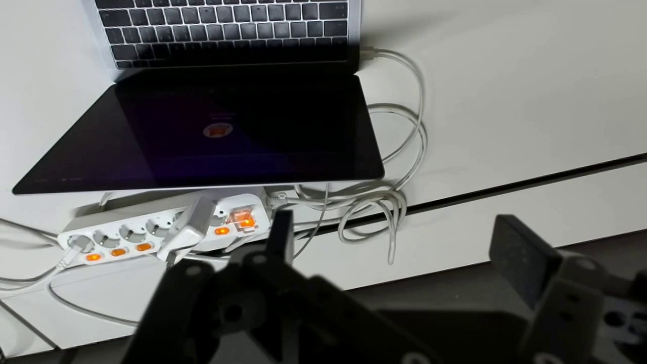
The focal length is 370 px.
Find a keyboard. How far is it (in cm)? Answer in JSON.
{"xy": [160, 31], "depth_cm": 42.1}
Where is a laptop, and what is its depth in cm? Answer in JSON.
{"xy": [232, 109], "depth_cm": 39.6}
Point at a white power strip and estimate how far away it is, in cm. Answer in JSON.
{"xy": [124, 230], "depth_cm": 55.3}
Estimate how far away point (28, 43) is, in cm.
42.8
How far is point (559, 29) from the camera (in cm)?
45.0
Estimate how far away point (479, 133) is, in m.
0.529
